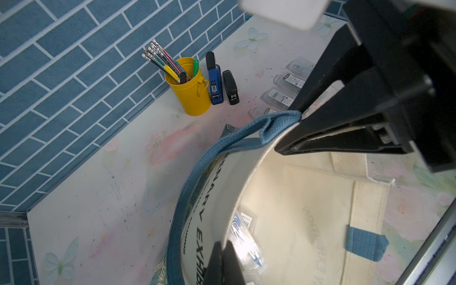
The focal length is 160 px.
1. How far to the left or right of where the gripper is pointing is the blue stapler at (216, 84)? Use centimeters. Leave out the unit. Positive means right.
-2.0
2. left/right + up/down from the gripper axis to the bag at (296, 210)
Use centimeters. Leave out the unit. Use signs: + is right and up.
[11.0, -9.2]
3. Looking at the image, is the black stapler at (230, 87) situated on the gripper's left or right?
right
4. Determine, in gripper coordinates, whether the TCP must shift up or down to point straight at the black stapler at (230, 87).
up
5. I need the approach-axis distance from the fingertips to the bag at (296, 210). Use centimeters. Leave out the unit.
11.5
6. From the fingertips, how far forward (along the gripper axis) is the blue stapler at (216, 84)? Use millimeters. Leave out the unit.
438
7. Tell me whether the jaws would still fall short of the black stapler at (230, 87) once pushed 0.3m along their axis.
Yes.
